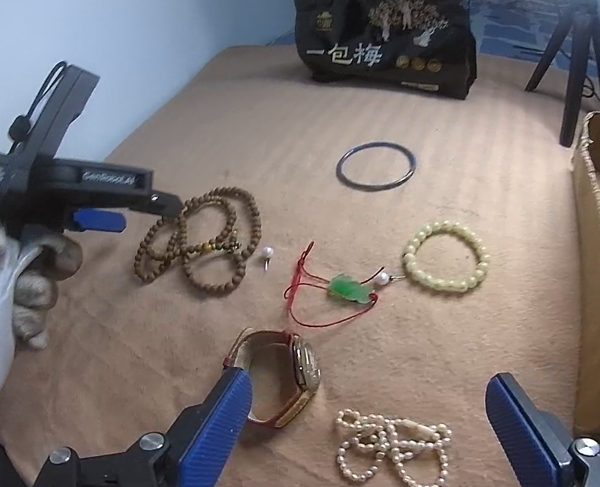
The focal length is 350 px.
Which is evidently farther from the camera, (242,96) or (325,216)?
(242,96)

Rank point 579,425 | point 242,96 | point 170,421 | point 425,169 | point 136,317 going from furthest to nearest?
point 242,96
point 425,169
point 136,317
point 170,421
point 579,425

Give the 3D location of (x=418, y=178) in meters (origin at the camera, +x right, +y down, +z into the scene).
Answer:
(0.100, -0.057, 0.287)

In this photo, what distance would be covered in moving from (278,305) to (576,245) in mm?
227

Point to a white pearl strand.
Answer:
(396, 451)

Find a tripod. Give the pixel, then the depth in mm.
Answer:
[579, 40], 233 mm

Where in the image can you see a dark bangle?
(376, 166)

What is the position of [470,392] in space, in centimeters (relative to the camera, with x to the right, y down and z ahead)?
(9.3, 8.3, 16.6)

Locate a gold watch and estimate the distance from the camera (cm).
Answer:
(282, 377), 20.4 cm

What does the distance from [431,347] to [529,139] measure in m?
0.26

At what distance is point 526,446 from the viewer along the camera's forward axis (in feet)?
0.21

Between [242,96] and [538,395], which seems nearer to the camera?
[538,395]

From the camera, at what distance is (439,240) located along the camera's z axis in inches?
9.40

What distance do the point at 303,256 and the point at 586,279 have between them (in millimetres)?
198

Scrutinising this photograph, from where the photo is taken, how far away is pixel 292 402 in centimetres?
17.6

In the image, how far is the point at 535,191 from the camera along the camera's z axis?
248 mm

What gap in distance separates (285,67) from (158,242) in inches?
14.84

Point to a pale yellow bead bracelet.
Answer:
(447,257)

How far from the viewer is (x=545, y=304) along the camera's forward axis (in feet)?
0.60

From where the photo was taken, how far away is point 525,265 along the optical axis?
0.21m

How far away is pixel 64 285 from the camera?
32.5 centimetres

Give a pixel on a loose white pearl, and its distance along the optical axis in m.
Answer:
[268,254], 0.266 m

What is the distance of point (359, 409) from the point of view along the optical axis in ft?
0.59
